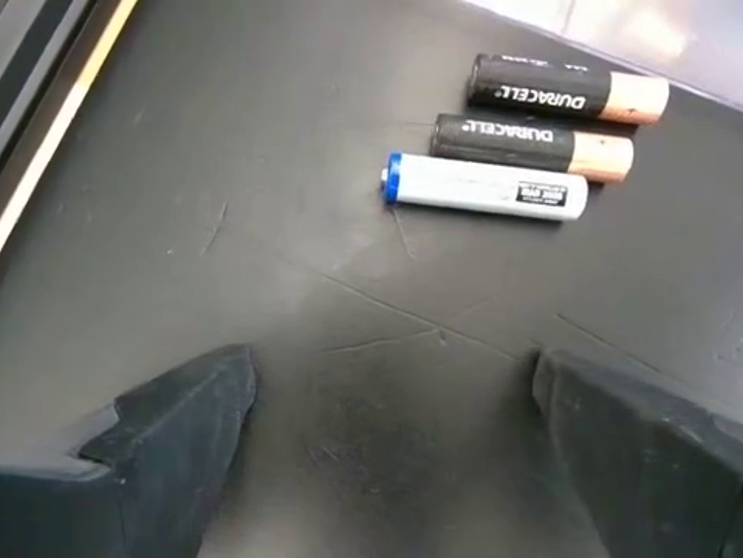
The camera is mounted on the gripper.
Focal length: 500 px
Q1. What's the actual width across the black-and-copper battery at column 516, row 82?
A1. Looks like 0.011 m.

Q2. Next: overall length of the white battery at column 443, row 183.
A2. Best guess, 0.042 m.

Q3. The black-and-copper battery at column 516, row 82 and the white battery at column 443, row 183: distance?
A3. Somewhere around 0.029 m.

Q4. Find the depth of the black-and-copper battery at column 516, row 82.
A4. It's about 0.108 m away.

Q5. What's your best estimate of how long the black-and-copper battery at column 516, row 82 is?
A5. It's about 0.043 m long.

